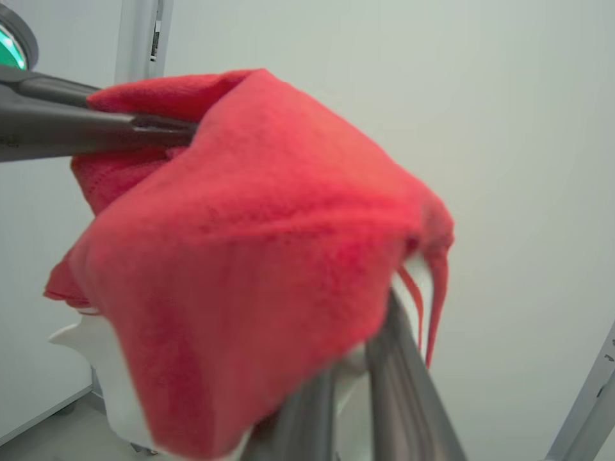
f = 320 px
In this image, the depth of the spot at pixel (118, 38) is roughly 562 millimeters.
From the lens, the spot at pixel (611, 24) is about 384 millimeters away.
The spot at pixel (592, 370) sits 482 millimeters from the camera.
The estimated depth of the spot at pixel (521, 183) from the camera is 476 millimeters.
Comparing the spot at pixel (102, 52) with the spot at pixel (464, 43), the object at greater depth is the spot at pixel (102, 52).
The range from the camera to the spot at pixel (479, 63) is 460 millimeters.
